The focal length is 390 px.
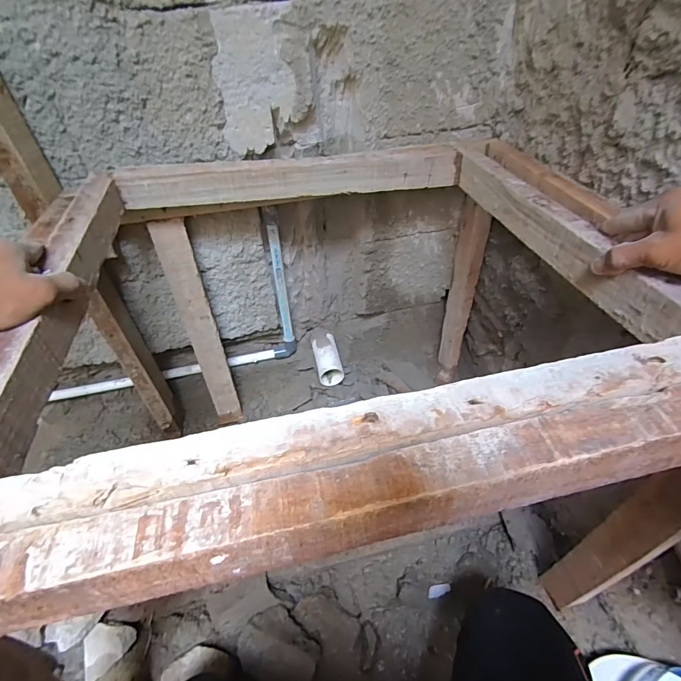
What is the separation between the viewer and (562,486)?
274 millimetres

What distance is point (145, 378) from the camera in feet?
2.811

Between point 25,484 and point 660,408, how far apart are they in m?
0.425

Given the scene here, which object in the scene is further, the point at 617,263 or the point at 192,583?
the point at 617,263

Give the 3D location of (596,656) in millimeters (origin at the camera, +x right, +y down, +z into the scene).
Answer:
(439, 542, 669)

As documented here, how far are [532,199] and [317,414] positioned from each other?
0.443 metres

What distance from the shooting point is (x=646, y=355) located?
0.303 m

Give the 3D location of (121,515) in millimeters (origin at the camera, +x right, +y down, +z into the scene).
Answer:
(-133, 107, 237)

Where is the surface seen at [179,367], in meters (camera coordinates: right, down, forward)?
(-0.398, 0.068, 0.968)

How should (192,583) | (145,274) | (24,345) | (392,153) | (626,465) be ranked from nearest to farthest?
(192,583), (626,465), (24,345), (392,153), (145,274)

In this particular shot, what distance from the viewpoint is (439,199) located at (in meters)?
0.809

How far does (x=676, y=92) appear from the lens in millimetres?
419

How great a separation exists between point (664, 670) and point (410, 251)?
0.835m

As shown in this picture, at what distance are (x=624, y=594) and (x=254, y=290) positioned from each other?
0.918 metres

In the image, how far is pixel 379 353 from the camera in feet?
3.610

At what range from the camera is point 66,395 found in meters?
0.923

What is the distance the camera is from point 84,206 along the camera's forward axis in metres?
0.517

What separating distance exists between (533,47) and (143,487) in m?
0.768

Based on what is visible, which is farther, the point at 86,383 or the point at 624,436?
the point at 86,383

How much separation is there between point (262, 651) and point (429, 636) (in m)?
0.294

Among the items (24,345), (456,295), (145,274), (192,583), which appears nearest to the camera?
(192,583)

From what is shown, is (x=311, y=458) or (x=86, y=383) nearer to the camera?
(x=311, y=458)

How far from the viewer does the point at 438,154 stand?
0.666 m
